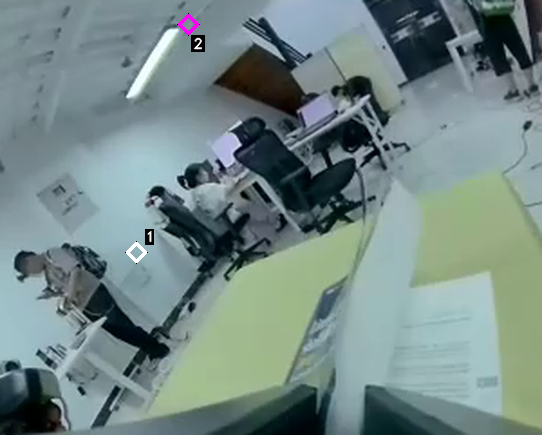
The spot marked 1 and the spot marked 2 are 9.9 feet apart.
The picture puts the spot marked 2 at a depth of 11.2 feet.
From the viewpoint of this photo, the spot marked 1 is 11.4 feet away.
